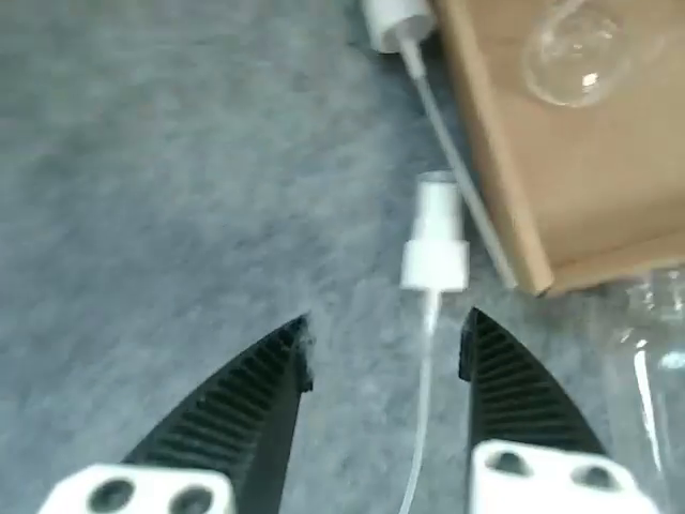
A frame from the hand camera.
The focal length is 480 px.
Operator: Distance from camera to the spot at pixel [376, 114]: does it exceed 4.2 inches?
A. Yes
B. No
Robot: A
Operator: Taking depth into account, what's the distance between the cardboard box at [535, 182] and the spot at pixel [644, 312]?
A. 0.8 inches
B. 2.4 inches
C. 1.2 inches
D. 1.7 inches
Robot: B
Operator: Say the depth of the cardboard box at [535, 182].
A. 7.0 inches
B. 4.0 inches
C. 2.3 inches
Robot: A
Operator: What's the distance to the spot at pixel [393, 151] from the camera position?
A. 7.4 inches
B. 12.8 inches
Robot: A
